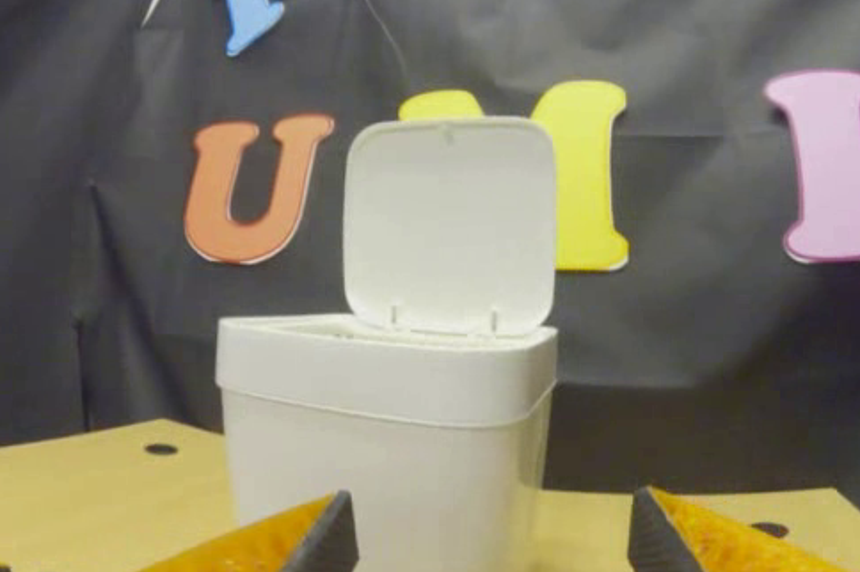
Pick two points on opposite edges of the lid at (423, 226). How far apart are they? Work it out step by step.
Real size ≈ 18.8 cm
Opposite edges: (343, 226), (555, 226)
Size in pixels = 555 − 343 = 212 px
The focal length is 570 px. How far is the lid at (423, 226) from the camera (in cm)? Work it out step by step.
Depth = focal length × real size ÷ size in pixels = 570 × 18.8 ÷ 212 = 50.5 cm
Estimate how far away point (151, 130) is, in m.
1.028
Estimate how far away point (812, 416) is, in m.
0.640
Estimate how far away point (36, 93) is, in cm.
86.9
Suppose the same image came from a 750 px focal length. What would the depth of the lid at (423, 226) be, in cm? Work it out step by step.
Depth = focal length × real size ÷ size in pixels = 750 × 18.8 ÷ 212 = 66.5 cm
